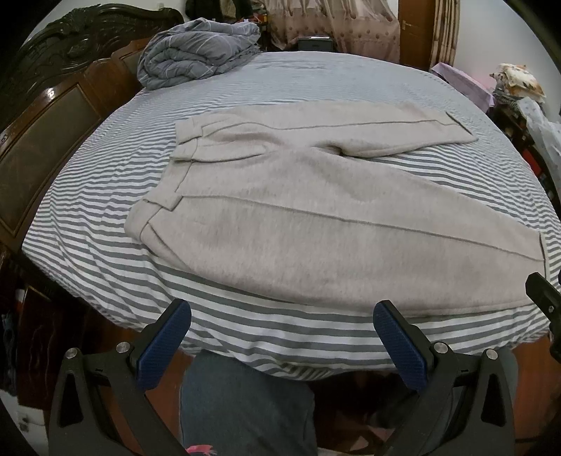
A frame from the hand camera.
Need the farther of the point at [358, 96] and the point at [403, 187] from the camera. Answer in JSON.
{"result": "point at [358, 96]"}

How far back from the lens is the point at [164, 206]? Measure in inches. Answer in JSON.
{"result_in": 11.1}

please estimate depth for the point at [140, 97]
Measure in inches. Answer in JSON.
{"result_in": 29.9}

